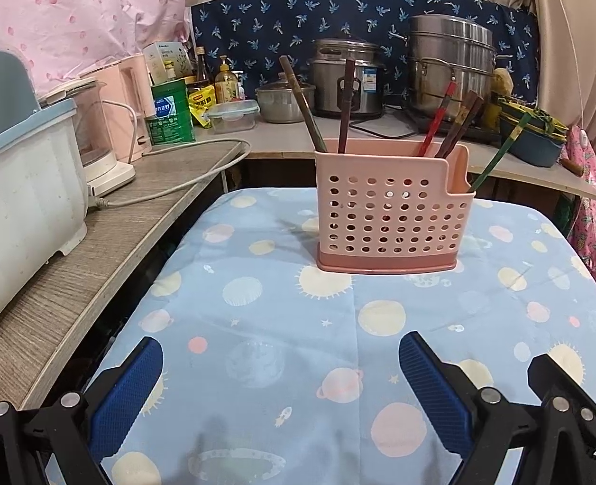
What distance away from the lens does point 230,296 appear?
0.323 meters

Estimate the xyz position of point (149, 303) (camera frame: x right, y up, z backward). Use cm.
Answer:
(-17.9, -7.3, -31.4)

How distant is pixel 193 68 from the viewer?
1.003 m

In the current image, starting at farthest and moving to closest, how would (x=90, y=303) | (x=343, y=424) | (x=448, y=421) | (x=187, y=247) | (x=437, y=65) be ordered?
(x=437, y=65) > (x=187, y=247) > (x=90, y=303) > (x=343, y=424) > (x=448, y=421)

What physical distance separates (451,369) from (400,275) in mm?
268

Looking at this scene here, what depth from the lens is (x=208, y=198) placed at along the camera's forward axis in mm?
570

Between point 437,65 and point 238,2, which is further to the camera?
point 238,2

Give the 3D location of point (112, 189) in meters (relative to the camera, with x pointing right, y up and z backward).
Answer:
(-0.326, 0.096, -0.434)

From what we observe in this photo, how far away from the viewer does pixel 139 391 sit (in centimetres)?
8.1

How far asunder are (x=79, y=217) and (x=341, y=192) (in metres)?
0.326

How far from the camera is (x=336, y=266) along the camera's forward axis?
35.3cm

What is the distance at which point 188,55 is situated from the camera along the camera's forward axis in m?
1.007

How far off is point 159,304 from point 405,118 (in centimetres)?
93.7

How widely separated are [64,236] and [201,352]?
0.231 metres

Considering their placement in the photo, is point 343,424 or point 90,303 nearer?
point 343,424

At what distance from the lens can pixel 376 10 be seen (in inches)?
31.71

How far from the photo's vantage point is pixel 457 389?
70 millimetres

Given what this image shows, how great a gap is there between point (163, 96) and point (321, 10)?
2.343 feet

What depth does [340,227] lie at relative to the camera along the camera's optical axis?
0.321 meters

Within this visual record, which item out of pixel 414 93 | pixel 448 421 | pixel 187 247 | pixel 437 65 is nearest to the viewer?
pixel 448 421

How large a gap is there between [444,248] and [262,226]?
0.262 m

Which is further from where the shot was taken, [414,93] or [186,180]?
[414,93]

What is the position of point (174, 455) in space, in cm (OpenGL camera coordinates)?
(-9.7, -17.3, -17.4)
